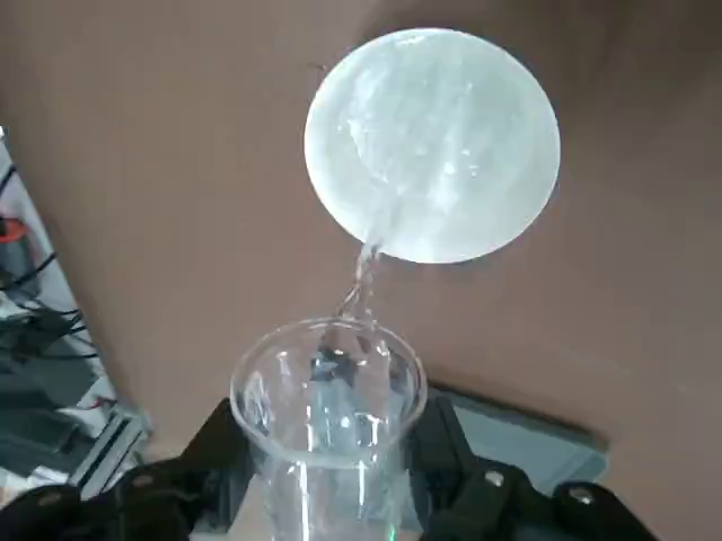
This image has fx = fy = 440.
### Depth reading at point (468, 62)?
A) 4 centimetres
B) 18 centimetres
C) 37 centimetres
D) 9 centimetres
B

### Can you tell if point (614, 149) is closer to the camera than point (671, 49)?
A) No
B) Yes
A

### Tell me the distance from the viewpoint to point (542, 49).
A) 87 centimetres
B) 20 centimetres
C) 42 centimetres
B

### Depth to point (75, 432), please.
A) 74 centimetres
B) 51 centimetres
A

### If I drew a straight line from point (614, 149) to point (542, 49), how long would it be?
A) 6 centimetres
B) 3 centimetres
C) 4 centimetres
A

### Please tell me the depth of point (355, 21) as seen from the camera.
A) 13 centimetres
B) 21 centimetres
B

